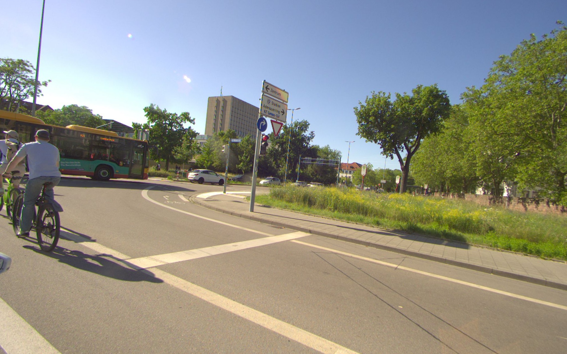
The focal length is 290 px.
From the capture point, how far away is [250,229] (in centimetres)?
903

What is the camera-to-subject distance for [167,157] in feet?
165

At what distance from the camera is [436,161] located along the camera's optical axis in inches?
1865

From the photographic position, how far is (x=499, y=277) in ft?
22.6

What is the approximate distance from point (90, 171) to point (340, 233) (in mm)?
15959

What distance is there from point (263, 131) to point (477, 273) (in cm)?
864

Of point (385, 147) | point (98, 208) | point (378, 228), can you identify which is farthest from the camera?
point (385, 147)

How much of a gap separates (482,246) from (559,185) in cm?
3135

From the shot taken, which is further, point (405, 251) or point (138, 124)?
point (138, 124)

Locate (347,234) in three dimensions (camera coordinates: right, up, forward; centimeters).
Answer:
(208, -157, 963)

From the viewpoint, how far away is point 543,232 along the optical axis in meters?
10.7

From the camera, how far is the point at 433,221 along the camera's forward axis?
11.9m

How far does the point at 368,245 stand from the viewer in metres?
8.66

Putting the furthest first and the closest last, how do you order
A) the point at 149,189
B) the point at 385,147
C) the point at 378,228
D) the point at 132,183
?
the point at 385,147 → the point at 132,183 → the point at 149,189 → the point at 378,228

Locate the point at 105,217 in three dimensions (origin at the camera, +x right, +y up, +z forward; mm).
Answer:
(-4911, -859, 7973)

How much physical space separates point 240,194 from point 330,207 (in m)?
7.45

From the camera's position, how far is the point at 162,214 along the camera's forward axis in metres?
9.70

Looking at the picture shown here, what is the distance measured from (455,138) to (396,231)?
112 ft

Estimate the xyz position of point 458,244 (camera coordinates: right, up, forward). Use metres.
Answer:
(5.79, -1.92, 9.71)

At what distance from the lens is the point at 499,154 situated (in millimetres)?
33609

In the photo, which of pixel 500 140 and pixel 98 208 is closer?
pixel 98 208

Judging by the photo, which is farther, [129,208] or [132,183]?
[132,183]

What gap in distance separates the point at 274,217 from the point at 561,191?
33030 millimetres
